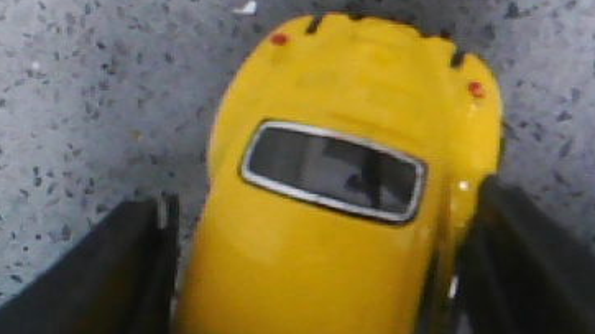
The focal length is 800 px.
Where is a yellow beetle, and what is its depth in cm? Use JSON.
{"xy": [354, 139], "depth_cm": 10.8}
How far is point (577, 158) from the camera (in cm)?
13.7
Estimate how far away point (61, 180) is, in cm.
16.7
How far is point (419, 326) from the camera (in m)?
0.112
